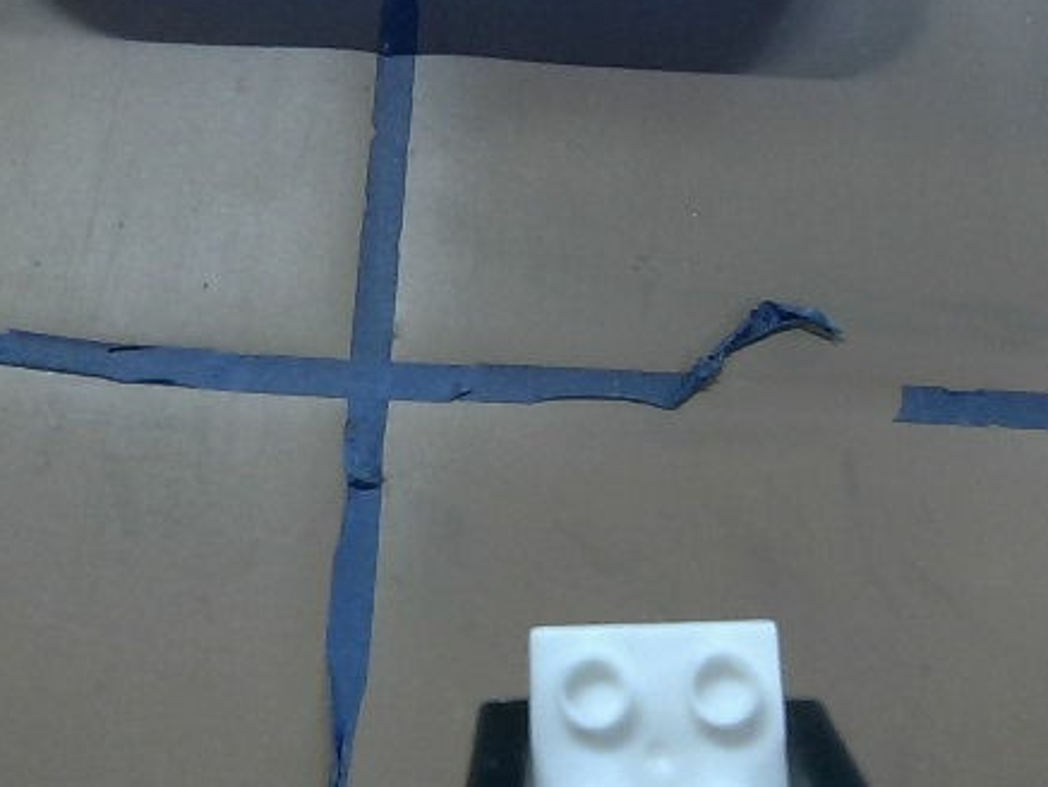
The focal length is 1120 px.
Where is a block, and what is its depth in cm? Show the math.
Location: (658, 766)
Opposite edges: (533, 762), (785, 756)
Apparent span = sqrt((785 - 533)^2 + (762 - 756)^2) = 252 px
Physical span ≈ 3.1 cm
Depth = focal length * physical span / apparent span = 1120 * 3.1 / 252 = 13.8 cm
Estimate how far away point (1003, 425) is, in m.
0.287
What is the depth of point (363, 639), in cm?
25.4
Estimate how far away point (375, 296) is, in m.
0.283
